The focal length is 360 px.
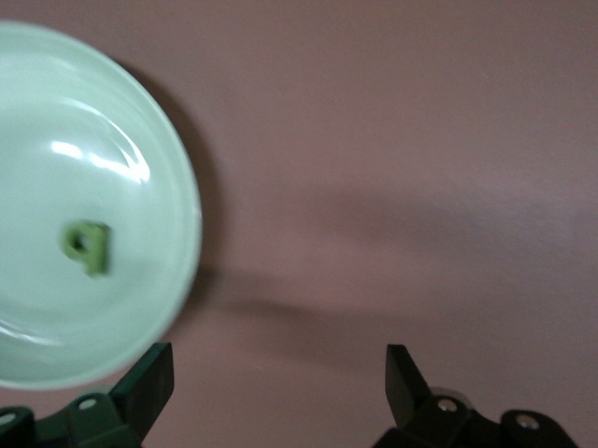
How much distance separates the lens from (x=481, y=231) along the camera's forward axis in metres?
0.223

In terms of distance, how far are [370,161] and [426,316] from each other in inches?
4.13

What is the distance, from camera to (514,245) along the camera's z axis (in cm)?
22.4

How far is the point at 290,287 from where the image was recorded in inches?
8.94

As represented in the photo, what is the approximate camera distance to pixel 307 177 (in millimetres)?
219

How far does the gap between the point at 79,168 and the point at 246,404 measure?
0.594 ft

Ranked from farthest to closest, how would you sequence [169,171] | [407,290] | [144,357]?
1. [407,290]
2. [169,171]
3. [144,357]

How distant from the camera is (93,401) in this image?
0.105 meters

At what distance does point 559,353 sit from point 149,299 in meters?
0.263

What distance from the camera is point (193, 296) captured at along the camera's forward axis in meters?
0.228

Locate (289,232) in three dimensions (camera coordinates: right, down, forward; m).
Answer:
(-0.008, 0.003, 0.223)

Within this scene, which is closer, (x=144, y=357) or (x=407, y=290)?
(x=144, y=357)

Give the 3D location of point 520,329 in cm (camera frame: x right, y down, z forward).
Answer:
(14.1, 6.6, 23.1)

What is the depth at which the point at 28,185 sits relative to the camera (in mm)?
216

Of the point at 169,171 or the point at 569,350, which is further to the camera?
the point at 569,350

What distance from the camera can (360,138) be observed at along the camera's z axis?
21.6cm

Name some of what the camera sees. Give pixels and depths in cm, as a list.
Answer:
- green plate [56,140]: 21.2 cm

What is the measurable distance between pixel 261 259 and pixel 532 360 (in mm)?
188
